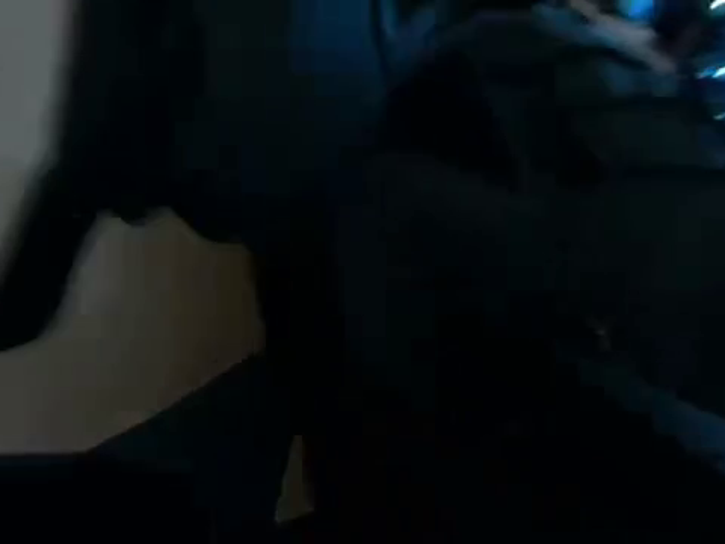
Is pixel [27, 47] nearer the camera than pixel [11, 233] is? Write 1 for yes and 0 for no.
0
How much distance lies between pixel [151, 272] and pixel [21, 201], point to point in inches?
1.9 inches
Could you estimate how far pixel [109, 363] is from the camera in inches?
6.1 inches
